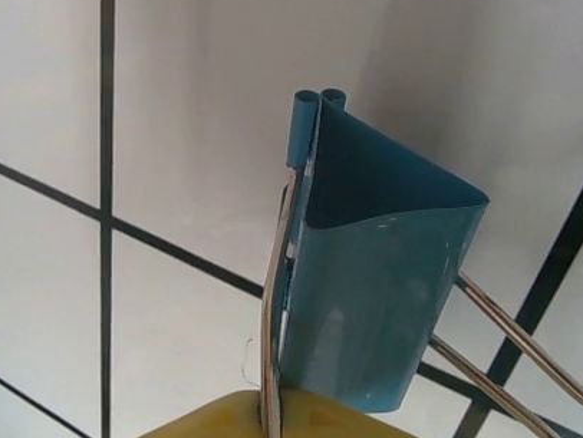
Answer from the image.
The point at [254, 224] lies at roughly 0.125 m from the camera.
The point at [204, 53] lies at roughly 0.113 m from the camera.
The point at [366, 366] lies at roughly 0.094 m from the camera.
The point at [425, 241] lies at roughly 0.084 m from the camera.
